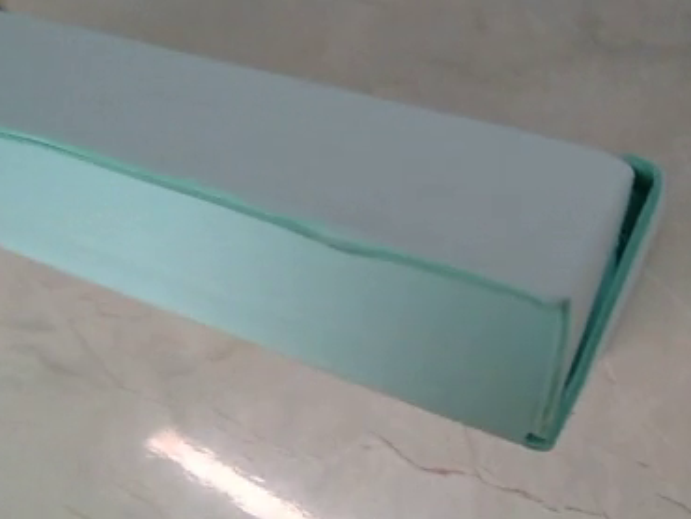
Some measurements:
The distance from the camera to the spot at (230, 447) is 0.230 meters.
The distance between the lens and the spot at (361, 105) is 0.113 meters.
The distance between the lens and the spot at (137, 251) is 0.119 meters.
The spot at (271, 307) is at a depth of 0.110 meters.
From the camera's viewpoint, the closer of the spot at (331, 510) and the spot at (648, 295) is the spot at (648, 295).
